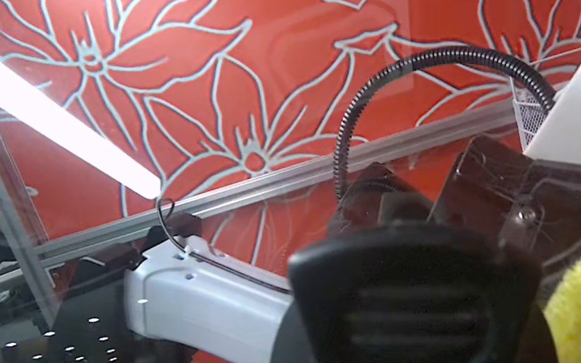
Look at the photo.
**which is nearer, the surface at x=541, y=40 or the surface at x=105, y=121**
The surface at x=541, y=40.

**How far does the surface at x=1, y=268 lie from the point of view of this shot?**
34.8 inches.

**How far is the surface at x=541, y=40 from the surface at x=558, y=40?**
1.0 inches.

